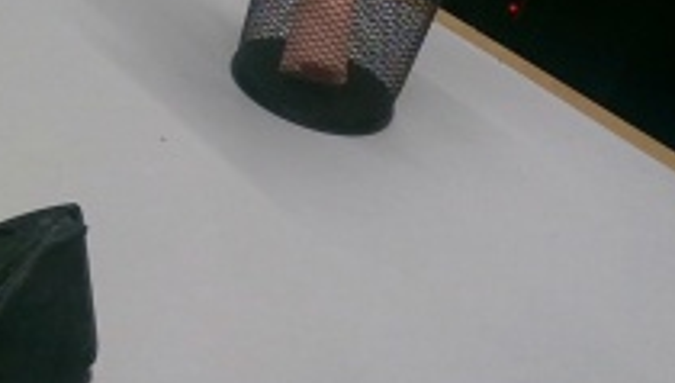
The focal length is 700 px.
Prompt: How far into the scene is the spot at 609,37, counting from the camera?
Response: Around 1.775 meters.

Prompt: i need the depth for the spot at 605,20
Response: Around 1.780 meters.

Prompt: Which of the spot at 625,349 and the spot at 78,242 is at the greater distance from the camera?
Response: The spot at 625,349.

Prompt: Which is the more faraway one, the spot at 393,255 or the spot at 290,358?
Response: The spot at 393,255.

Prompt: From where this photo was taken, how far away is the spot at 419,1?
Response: Around 0.295 meters.

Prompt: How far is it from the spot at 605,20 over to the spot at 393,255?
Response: Around 1.726 meters.

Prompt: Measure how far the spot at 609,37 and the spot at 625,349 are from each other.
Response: Around 1.690 meters.

